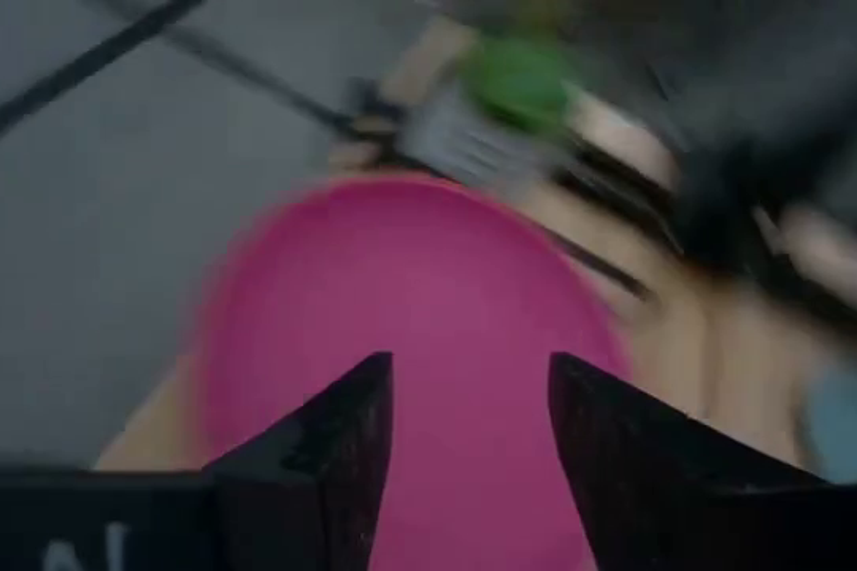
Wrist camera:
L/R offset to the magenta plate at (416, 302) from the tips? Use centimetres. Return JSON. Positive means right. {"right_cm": -2.0}
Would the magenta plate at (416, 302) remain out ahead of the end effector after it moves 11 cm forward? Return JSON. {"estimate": true}
